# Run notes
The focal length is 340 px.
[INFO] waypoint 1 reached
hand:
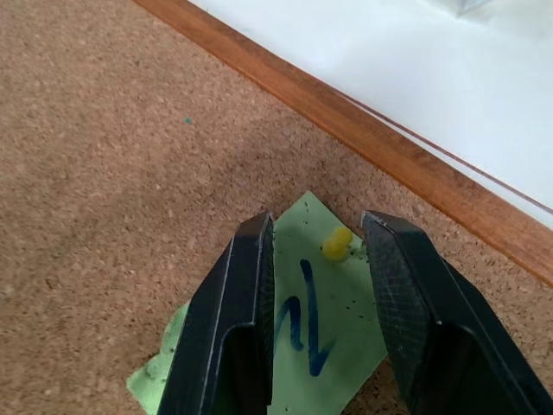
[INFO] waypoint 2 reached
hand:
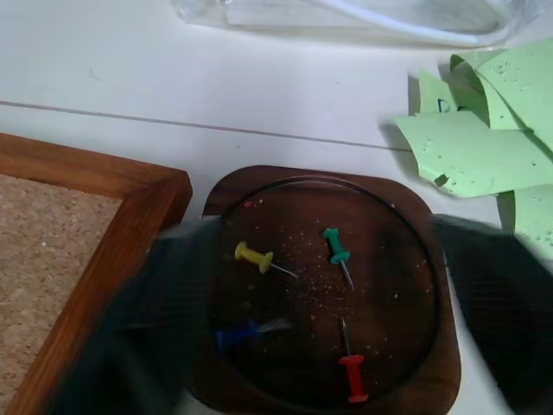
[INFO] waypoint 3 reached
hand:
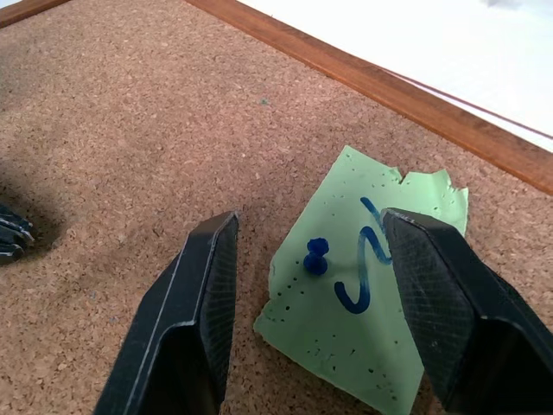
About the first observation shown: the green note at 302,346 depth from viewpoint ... 10 cm
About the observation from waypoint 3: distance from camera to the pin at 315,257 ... 11 cm
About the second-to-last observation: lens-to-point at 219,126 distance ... 18 cm
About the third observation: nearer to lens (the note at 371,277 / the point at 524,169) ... the note at 371,277
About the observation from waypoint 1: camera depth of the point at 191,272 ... 11 cm
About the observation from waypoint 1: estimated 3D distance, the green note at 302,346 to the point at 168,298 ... 4 cm
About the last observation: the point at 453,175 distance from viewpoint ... 13 cm
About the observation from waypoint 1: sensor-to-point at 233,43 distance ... 16 cm
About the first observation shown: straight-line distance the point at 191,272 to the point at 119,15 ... 15 cm
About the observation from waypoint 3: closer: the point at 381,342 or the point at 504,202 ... the point at 381,342
